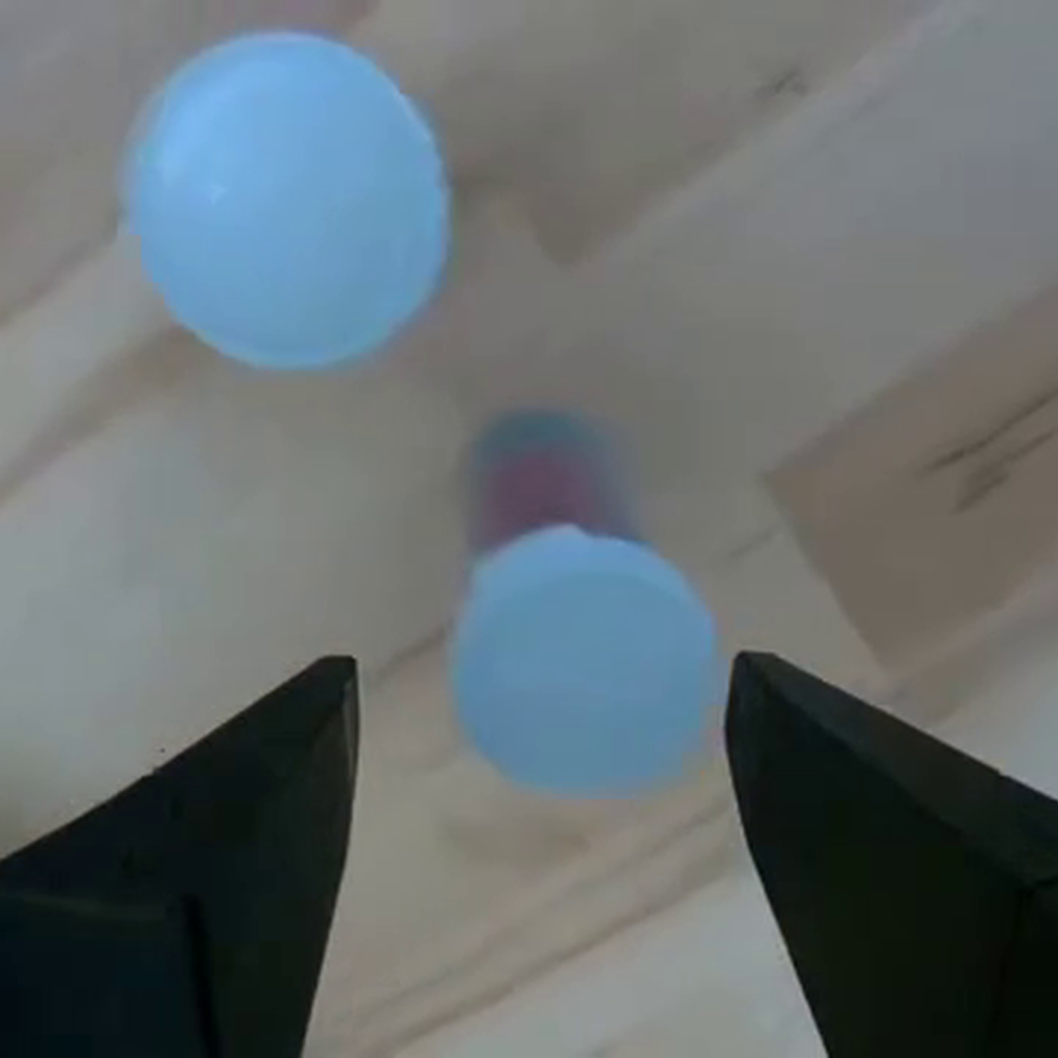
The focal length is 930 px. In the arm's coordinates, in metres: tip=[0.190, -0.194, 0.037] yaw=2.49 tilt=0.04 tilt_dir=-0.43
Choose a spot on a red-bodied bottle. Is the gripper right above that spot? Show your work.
Red-bodied bottle: at (577, 653)
Where the gripper would land: (531, 691)
Gap right in the image ≈ 0.004 m
Gap up in the image ≈ 0.009 m
Image right, in the arm's axes = (cos(yaw), sin(yaw)) = (cos(2.49), sin(2.49)) = (-0.795, 0.606)
Image up, in the arm's axes = (-sin(yaw), cos(yaw)) = (-0.606, -0.795)
Move = gap right × image right + gap up × image up = 0.004 × (-0.795, 0.606) + 0.009 × (-0.606, -0.795) = (-0.009, -0.005) m
New position = tip + move = (0.190, -0.194) + (-0.009, -0.005) = (0.181, -0.199) m
Length of the move = √((-0.009)² + (-0.005)²) = 0.010 m
Lined up (within 0.02 m)? 0.010 < 0.02, so yes
